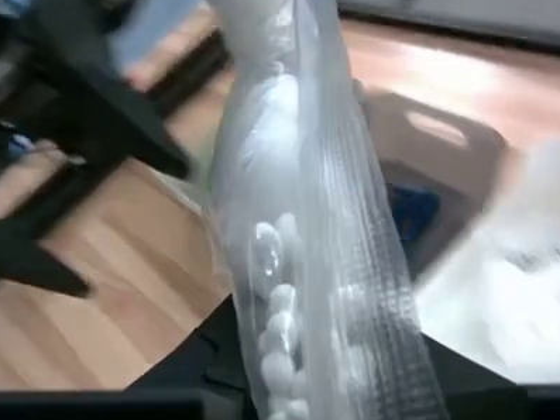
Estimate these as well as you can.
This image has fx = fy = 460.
I need to know: is the surface at (508, 336) nearer the camera than the surface at (124, 95) is?
Answer:
No
I need to know: is the surface at (368, 121) nearer the camera than the surface at (528, 288) is?
Answer:
No
I need to know: is the surface at (202, 377) nearer the camera than the surface at (19, 42) is?
Answer:
Yes
Based on this photo, what's the distance between the surface at (202, 377) and the surface at (368, 121)?
Answer:
415 mm
Distance of the surface at (447, 288) from the lens?
Answer:
351 mm
